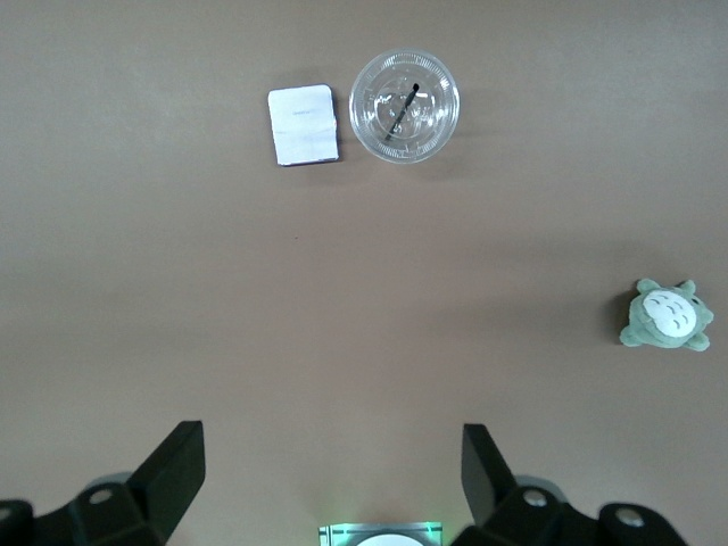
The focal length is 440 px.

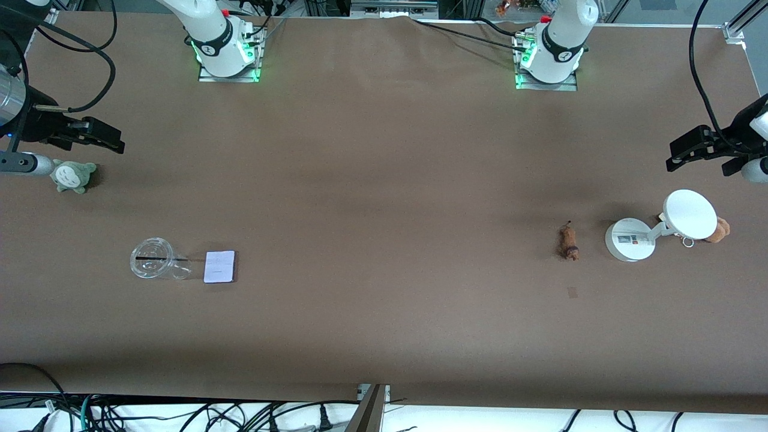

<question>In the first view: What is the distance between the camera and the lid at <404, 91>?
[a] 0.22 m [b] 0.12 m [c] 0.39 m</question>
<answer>[c] 0.39 m</answer>
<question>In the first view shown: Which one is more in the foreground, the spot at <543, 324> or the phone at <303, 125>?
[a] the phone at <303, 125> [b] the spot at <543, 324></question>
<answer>[a] the phone at <303, 125></answer>
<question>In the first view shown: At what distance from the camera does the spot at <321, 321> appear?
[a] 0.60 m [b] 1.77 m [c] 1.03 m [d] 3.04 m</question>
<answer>[a] 0.60 m</answer>
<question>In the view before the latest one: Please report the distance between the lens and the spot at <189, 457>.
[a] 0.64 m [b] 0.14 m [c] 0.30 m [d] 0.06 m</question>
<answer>[b] 0.14 m</answer>
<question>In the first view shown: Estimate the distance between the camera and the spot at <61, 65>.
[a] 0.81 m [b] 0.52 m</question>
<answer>[b] 0.52 m</answer>
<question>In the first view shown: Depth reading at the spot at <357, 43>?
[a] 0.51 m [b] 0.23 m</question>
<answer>[a] 0.51 m</answer>
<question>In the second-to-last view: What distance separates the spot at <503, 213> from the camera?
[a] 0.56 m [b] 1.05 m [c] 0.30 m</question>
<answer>[a] 0.56 m</answer>
